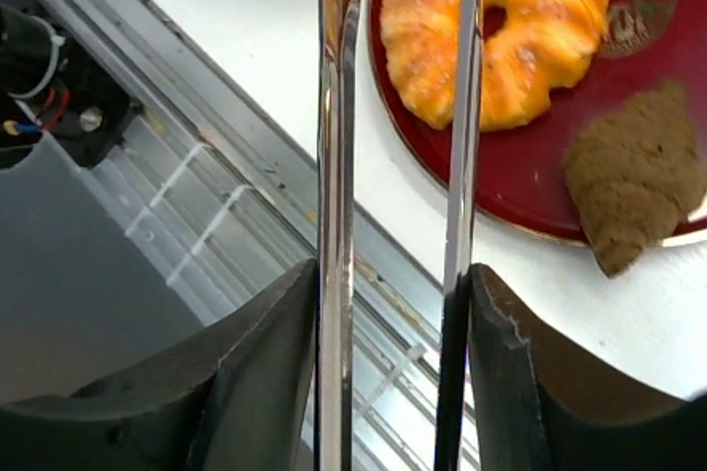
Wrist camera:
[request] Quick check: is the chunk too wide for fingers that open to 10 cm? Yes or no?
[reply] no
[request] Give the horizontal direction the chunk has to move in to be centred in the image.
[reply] left
